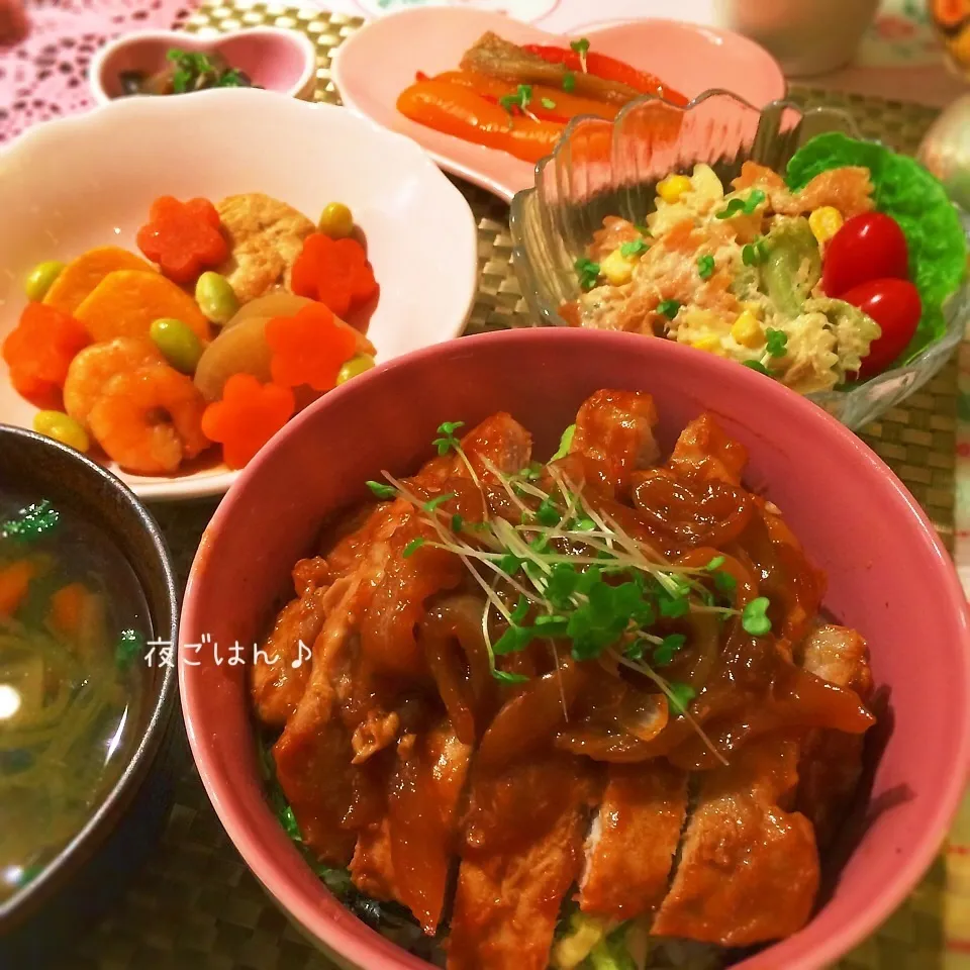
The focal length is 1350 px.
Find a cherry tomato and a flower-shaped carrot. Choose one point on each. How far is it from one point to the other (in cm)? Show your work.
Cherry tomato: pixel (888, 317), depth ≈ 35.6 cm
Flower-shaped carrot: pixel (247, 417), depth ≈ 35.4 cm
Difference across the image ≈ 17.1 cm
Depth difference = 35.6 - 35.4 = 0.2 cm
Total distance = sqrt(difference across the image^2 + depth difference^2) = sqrt(17.1^2 + 0.2^2) = 17.1 cm
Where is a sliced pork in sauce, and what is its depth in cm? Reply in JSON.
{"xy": [744, 855], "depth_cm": 24.1}
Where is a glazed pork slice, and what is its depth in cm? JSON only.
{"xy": [321, 709], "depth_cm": 25.5}
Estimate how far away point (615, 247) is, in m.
0.389
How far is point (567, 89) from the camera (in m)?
0.461
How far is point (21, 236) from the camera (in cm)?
40.7
